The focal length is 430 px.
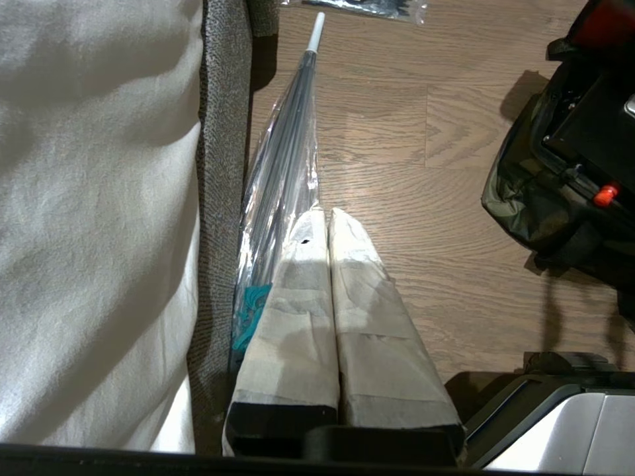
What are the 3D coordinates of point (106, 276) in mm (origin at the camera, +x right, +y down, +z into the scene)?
(-84, 15, 163)

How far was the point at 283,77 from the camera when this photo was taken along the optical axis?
0.67 metres

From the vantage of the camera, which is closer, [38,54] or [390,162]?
[38,54]

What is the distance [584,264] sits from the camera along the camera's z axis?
2.023ft

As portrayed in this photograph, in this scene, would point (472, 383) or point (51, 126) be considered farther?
point (472, 383)

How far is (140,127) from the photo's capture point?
207mm

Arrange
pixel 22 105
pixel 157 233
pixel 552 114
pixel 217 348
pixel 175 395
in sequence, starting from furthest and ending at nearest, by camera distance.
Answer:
pixel 552 114
pixel 217 348
pixel 175 395
pixel 157 233
pixel 22 105

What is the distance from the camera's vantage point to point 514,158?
0.62m

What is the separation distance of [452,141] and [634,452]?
1.459 ft

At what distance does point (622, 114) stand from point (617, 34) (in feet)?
0.29

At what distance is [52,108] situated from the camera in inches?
5.42

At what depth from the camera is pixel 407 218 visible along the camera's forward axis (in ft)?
2.13

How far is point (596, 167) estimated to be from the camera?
1.690 feet

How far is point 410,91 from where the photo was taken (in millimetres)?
674

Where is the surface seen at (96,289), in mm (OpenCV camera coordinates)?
(-84, 20, 157)

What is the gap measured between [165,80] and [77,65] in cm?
7.9

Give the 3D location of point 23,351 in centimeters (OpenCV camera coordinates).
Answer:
(-8.8, 3.4, 12.0)

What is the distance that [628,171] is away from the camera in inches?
19.99

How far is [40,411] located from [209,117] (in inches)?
9.99

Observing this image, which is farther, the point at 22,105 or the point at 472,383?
the point at 472,383

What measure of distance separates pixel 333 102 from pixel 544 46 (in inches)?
13.28

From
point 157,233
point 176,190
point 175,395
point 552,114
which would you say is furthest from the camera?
point 552,114

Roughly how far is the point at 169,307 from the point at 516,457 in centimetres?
30.8
